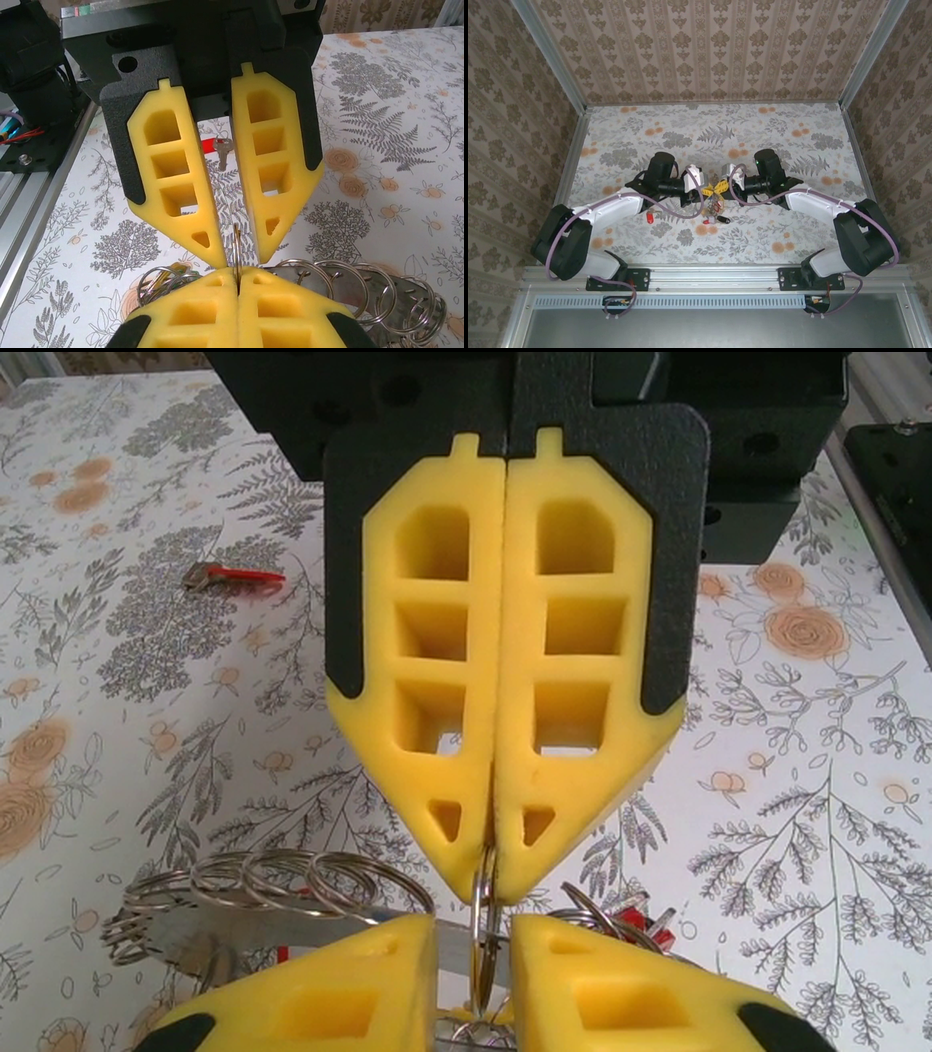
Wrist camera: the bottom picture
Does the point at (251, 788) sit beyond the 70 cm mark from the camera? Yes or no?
no
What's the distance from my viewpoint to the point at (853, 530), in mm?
366 mm.
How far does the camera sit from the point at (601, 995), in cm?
The point at (601, 995) sits about 7.1 cm away.
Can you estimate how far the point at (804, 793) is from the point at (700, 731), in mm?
Just about 50 mm.
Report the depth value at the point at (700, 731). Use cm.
Close to 28.5 cm.
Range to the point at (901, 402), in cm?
That's 45.1 cm.
